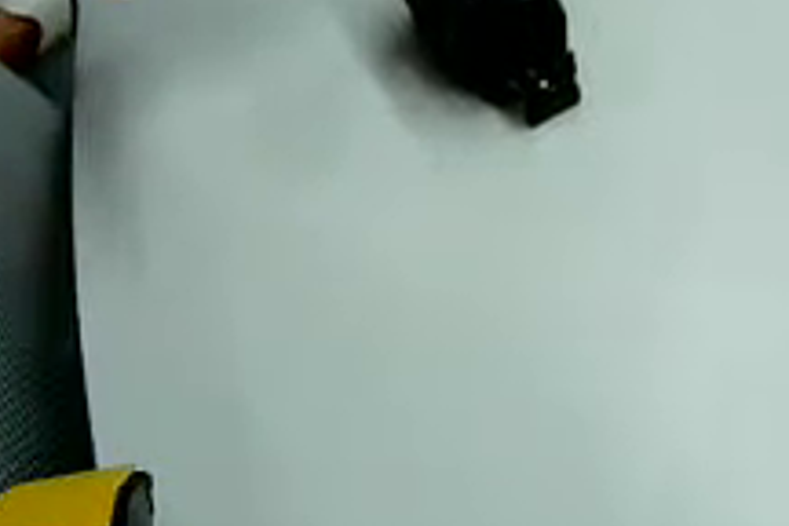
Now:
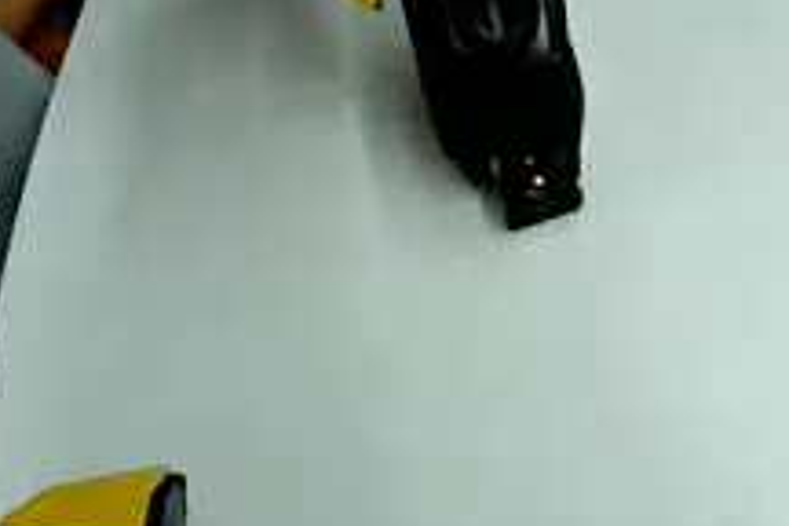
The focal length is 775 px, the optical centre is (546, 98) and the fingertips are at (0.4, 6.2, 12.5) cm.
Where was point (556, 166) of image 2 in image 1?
[555, 71]
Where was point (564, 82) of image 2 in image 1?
[550, 10]
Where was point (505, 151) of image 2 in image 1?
[514, 69]
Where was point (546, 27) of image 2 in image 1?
out of view
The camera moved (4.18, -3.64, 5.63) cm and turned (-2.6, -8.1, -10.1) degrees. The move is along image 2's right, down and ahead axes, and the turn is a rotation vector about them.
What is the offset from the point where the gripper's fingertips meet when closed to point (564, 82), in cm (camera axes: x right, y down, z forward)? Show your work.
Same point in image 1: (550, 10)
Lens distortion: small
Without the rotation = (550, 10) rotated by (2.6, 8.1, 10.1) degrees = (679, -15)
Parallax in x = 679 − 564 = 115 px
Pixels from centre = 679 − 546 = 133 px
Depth = (focal length × move right − pixels from centre × move ahead) / parallax = (775 × 4.18 − 133 × 5.63) / 115 = (3239.5 − 748.79) / 115 = 2490.71 / 115 = 21.7 cm
Right of the camera = (x − centre x) × depth / focal length = (564 − 546) × 21.7 / 775 = 0.5 cm
Down from the camera = (y − centre y) × depth / focal length = (82 − 98) × 21.7 / 775 = -0.4 cm
From the fingertips = (right, down, depth) − fingertips = (0.5, -0.4, 21.7) − (0.4, 6.2, 12.5) = (0.1, -6.6, 9.2) cm
Between the fingers? no
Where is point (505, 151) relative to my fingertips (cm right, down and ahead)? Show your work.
Same point in image 1: (514, 69)
Lens distortion: small
Without the rotation = (514, 69) rotated by (2.6, 8.1, 10.1) degrees = (632, 38)
Parallax in x = 632 − 505 = 127 px
Pixels from centre = 632 − 546 = 86 px
Depth = (focal length × move right − pixels from centre × move ahead) / parallax = (775 × 4.18 − 86 × 5.63) / 127 = (3239.5 − 484.18) / 127 = 2755.32 / 127 = 21.7 cm
Right of the camera = (x − centre x) × depth / focal length = (505 − 546) × 21.7 / 775 = -1.1 cm
Down from the camera = (y − centre y) × depth / focal length = (151 − 98) × 21.7 / 775 = 1.5 cm
From the fingertips = (right, down, depth) − fingertips = (-1.1, 1.5, 21.7) − (0.4, 6.2, 12.5) = (-1.5, -4.7, 9.2) cm
Between the fingers? no
